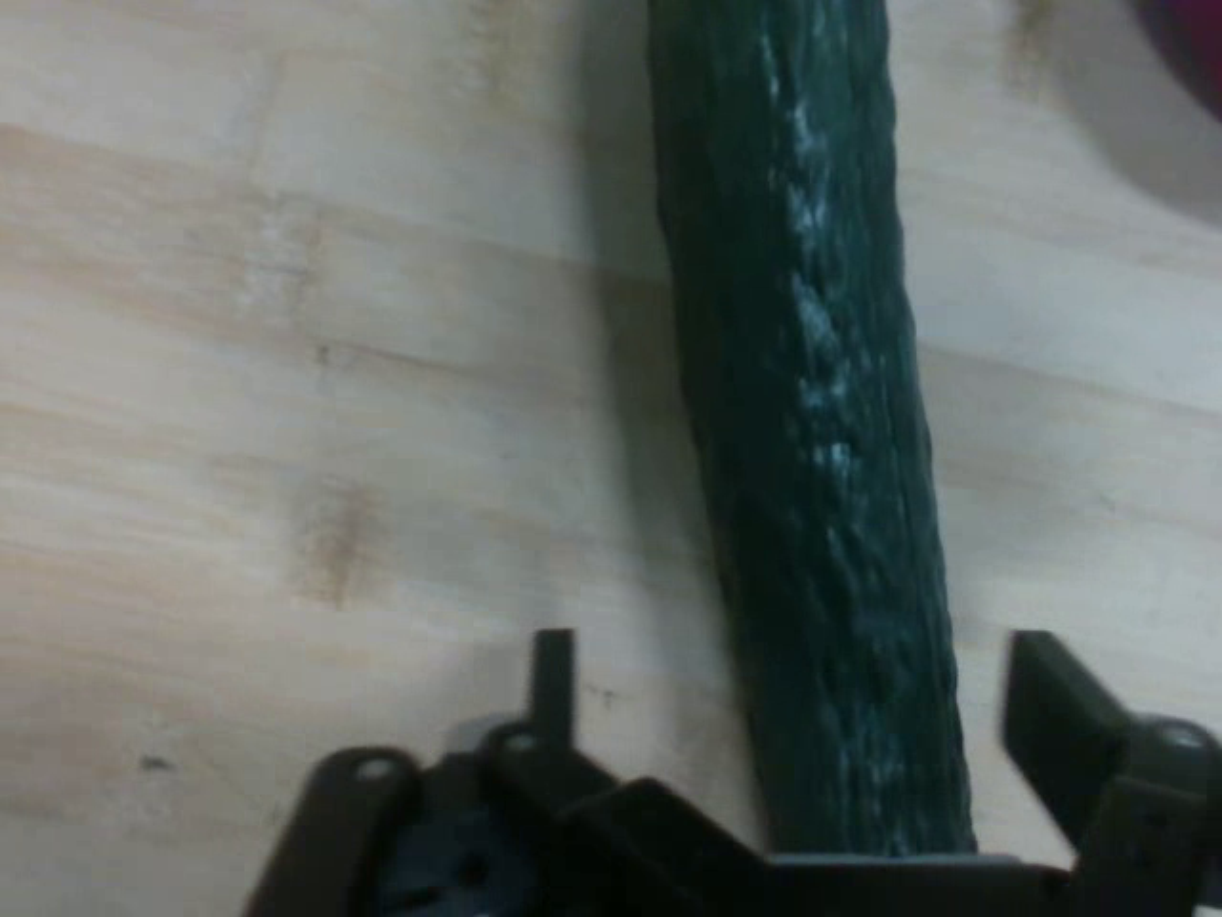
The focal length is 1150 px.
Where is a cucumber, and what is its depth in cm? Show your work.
Location: (774, 104)
Opposite edges: (695, 438), (923, 413)
Apparent size = sqrt((923 - 695)^2 + (438 - 413)^2) = 229 px
Physical size: about 3.6 cm
Depth = focal length * physical size / apparent size = 1150 * 3.6 / 229 = 18.1 cm
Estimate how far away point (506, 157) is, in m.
0.205
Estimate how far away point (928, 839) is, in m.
0.181
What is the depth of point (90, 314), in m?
0.201
